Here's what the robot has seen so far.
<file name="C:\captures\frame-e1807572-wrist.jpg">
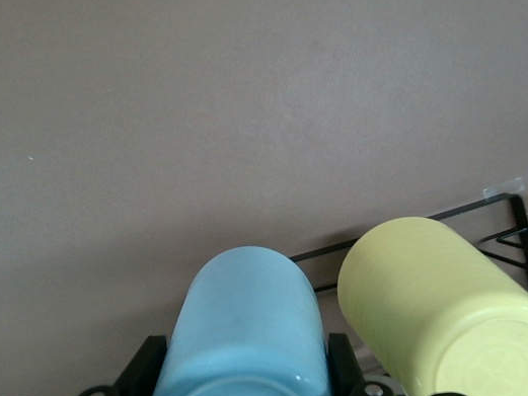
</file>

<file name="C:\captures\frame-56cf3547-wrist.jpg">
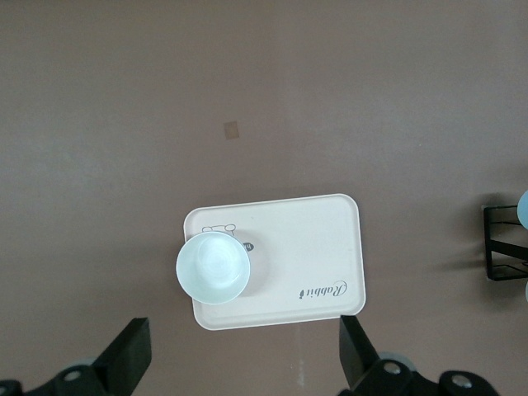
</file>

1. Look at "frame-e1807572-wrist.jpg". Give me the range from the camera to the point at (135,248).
0.293 meters
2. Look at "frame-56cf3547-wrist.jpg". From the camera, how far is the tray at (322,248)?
0.567 meters
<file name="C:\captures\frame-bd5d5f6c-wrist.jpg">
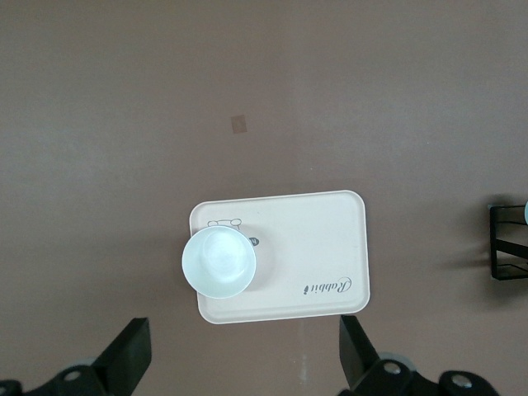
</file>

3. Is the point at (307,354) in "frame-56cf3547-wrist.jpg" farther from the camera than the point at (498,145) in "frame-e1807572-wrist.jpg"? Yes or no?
yes
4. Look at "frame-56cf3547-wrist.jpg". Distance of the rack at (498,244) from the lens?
0.535 meters
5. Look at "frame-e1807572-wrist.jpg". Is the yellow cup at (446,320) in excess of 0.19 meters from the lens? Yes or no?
no
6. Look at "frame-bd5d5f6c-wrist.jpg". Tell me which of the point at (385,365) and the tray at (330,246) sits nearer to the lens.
the point at (385,365)
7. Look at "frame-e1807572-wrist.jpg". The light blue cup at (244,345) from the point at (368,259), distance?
0.088 meters
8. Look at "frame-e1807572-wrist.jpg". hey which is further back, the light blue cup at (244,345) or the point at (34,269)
the point at (34,269)
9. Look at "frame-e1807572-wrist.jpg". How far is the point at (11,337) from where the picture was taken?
0.298 meters
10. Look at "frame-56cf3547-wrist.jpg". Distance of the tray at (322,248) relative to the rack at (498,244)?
0.296 meters
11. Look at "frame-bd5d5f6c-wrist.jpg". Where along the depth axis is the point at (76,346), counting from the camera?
0.585 meters
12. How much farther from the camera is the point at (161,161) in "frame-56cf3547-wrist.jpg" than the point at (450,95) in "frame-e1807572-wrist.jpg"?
0.277 meters
